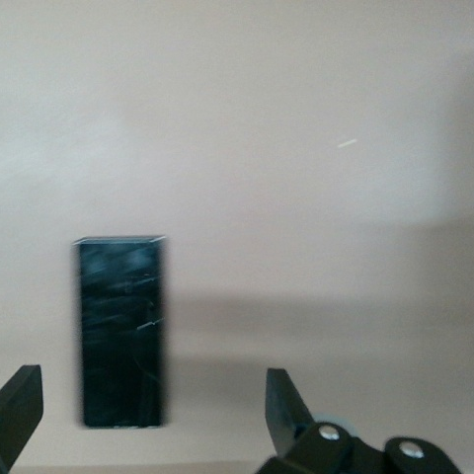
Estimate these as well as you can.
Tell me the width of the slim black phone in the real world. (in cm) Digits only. 6.9
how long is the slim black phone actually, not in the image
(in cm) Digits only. 16.2
